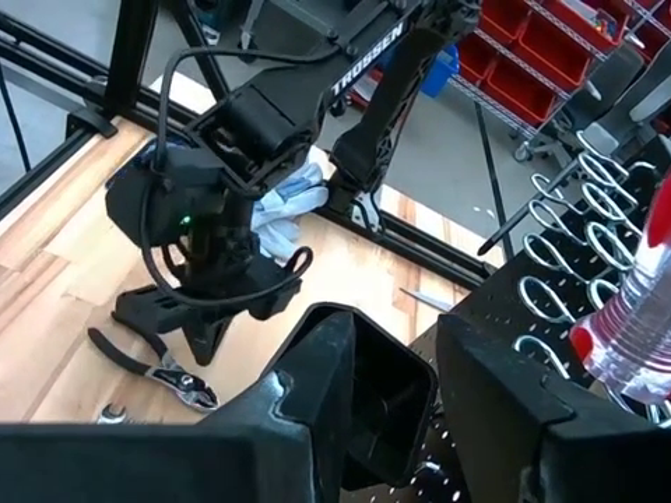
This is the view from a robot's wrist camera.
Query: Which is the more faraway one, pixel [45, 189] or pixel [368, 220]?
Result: It's pixel [368, 220].
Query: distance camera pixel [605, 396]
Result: 11.9 cm.
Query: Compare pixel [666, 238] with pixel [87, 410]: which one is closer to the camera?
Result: It looks like pixel [666, 238] is nearer.
